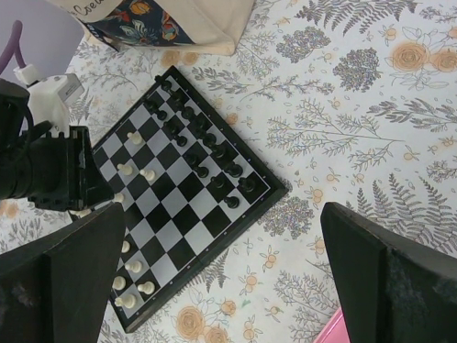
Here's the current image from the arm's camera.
The board at pixel (x=181, y=225) is positioned to the gripper's left.
For the fingertips to be even with the board at pixel (x=181, y=225), the arm must advance 168 millimeters.
Along the tool axis, the white pawn at pixel (x=150, y=174) sits beyond the tool tip by 246 millimeters.
To grasp the small round-headed cream-white pawn at pixel (x=146, y=287), the jaws have to slide left.
